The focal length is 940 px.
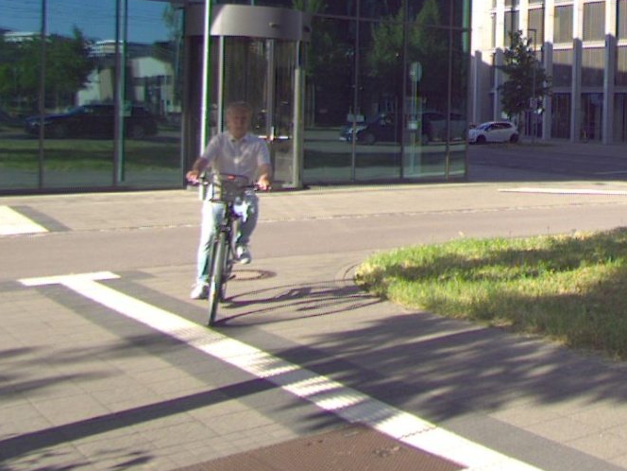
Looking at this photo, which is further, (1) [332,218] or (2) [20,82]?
(2) [20,82]

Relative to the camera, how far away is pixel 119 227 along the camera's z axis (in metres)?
14.0

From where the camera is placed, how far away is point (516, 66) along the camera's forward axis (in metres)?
58.3

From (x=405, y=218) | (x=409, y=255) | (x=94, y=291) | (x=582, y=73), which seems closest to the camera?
(x=94, y=291)

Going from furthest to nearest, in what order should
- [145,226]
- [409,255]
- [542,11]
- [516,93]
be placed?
[542,11] > [516,93] > [145,226] > [409,255]

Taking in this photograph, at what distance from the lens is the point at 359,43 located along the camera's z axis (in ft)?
70.5

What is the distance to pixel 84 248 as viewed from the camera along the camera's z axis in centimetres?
1229

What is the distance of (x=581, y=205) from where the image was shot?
17275mm

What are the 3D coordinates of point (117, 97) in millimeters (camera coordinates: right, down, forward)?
(-3683, -2590, 19184)

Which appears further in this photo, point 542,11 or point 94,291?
point 542,11

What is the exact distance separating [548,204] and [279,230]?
5939 millimetres

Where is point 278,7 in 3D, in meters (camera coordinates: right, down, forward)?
(-0.70, -4.39, 19.01)

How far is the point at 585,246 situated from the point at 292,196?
7.88m

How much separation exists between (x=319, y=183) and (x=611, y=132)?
44850 millimetres

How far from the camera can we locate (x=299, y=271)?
10249mm

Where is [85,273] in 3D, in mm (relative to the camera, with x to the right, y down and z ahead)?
(-2288, 348, 10630)

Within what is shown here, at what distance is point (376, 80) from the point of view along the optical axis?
21820 mm

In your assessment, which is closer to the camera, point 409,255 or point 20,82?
point 409,255

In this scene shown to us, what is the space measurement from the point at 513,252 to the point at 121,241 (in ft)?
17.0

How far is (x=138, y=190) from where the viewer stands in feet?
61.7

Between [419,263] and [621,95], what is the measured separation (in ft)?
222

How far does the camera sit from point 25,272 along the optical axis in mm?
10836

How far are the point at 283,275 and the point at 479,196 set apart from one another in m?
9.17
